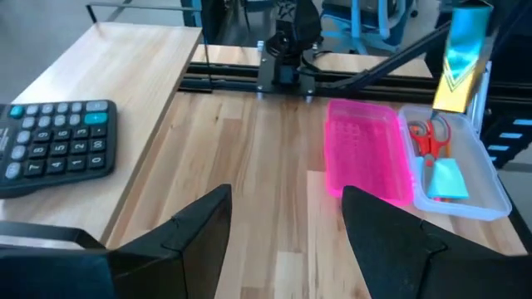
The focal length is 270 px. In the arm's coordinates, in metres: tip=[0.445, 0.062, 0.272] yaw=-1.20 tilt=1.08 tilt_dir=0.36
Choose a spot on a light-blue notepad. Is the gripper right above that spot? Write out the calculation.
Light-blue notepad: at (450, 179)
Spot straight below the gripper: below the image
Gap right in the image ≈ 0.282 m
Gap up in the image ≈ 0.193 m
Image right, in the arm's axes = (cos(yaw), sin(yaw)) = (cos(-1.20), sin(-1.20)) = (0.362, -0.932)
Image up, in the arm's axes = (-sin(yaw), cos(yaw)) = (0.932, 0.362)
Move = gap right · image right + gap up · image up = 0.282 · (0.362, -0.932) + 0.193 · (0.932, 0.362) = (0.282, -0.193) m
New position = tip + move = (0.445, 0.062) + (0.282, -0.193) = (0.727, -0.131) m
Distance to move = √(0.282² + (-0.193)²) = 0.342 m
Lined up (within 0.02 m)? 0.342 ≥ 0.02, so no
